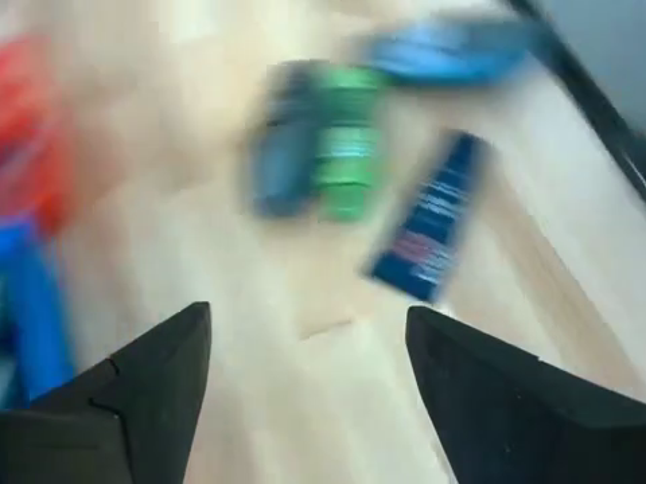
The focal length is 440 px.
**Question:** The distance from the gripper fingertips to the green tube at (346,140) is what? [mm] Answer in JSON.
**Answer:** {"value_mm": 219}

